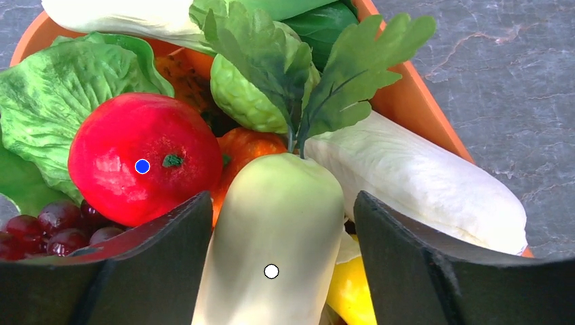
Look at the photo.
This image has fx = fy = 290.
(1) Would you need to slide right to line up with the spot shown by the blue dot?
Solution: No.
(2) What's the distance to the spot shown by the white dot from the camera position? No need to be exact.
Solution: 13 centimetres.
